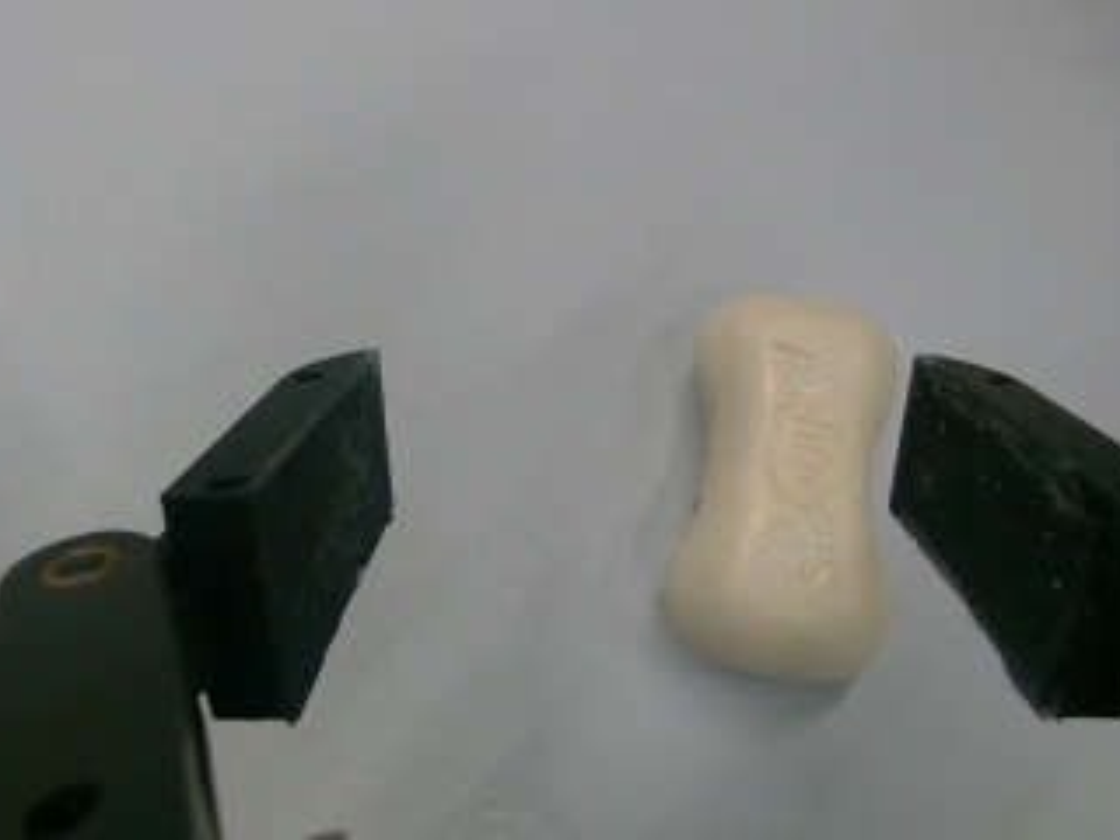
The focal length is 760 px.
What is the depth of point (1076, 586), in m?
0.074
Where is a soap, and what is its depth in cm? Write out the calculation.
Pixel: (782, 491)
Edges: (764, 674), (817, 303)
Apparent size = sqrt((817 - 764)^2 + (674 - 303)^2) = 375 px
Real size: about 8.7 cm
Distance = focal length * real size / apparent size = 760 * 8.7 / 375 = 17.6 cm
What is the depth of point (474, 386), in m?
0.206
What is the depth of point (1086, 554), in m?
0.073
